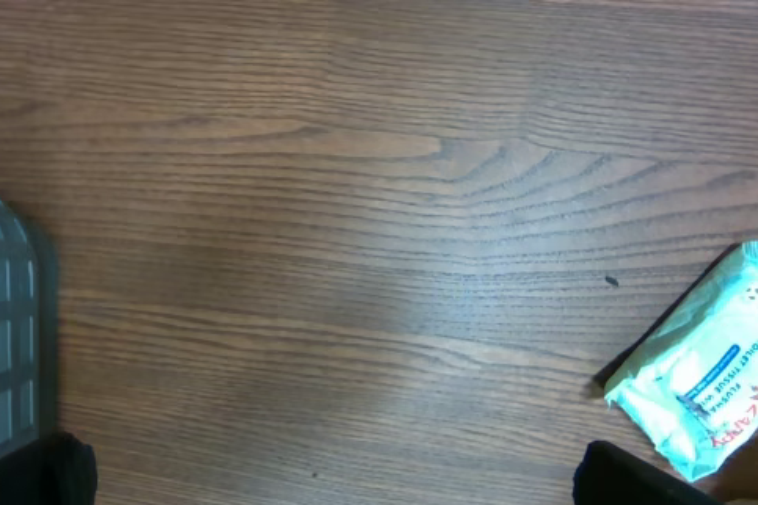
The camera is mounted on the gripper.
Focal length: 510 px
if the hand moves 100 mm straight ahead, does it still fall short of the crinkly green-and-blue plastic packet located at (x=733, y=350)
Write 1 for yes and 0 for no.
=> 1
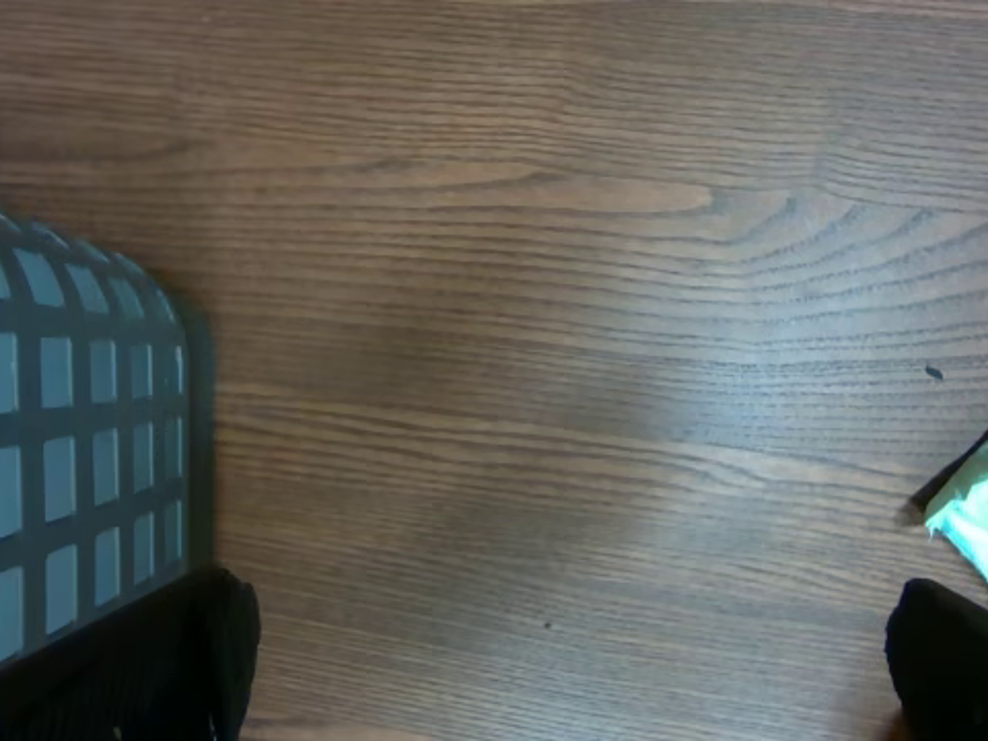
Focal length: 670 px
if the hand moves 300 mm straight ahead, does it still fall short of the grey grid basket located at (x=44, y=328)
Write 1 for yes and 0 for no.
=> 0
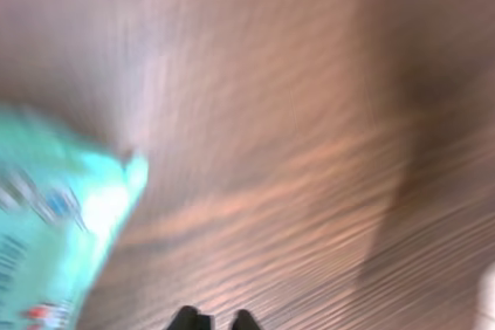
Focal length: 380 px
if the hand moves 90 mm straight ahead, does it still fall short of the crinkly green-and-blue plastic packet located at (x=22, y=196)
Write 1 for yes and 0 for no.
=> 0
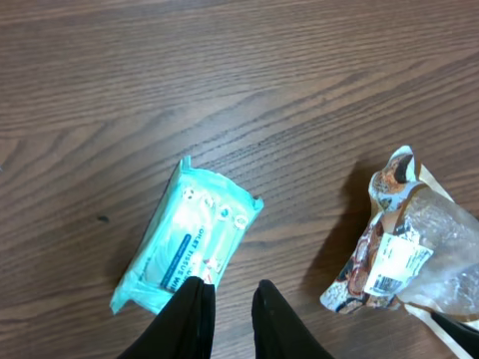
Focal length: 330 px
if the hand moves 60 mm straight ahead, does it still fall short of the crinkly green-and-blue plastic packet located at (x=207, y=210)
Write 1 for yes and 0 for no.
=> 1
